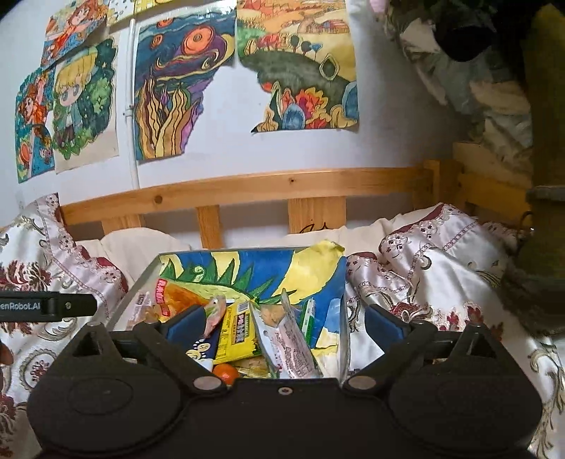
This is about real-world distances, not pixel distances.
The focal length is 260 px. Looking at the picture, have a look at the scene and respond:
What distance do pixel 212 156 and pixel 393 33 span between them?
478 mm

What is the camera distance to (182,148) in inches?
21.53

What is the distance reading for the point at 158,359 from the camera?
6.3 centimetres

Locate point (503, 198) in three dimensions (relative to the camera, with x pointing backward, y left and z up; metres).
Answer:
(-0.336, -0.379, 0.079)

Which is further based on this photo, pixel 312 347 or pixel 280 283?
pixel 280 283

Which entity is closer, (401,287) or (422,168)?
(401,287)

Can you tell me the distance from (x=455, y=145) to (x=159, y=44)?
74.7 cm

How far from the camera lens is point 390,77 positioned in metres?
0.49

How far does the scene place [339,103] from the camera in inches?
20.47

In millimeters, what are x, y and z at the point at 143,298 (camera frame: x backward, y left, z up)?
(-387, 235, -91)

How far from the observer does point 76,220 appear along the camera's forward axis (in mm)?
526

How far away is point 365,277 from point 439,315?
117 mm

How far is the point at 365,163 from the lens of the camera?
56.4 cm

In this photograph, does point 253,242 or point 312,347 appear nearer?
point 312,347

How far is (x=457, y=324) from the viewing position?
25.2 cm

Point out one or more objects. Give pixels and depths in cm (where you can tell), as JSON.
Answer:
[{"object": "yellow packet", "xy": [238, 334], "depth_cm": 30.1}, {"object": "pale pink printed pouch", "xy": [293, 348]}]

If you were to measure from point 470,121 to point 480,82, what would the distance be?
0.341 ft

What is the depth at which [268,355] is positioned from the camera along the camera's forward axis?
0.734 feet
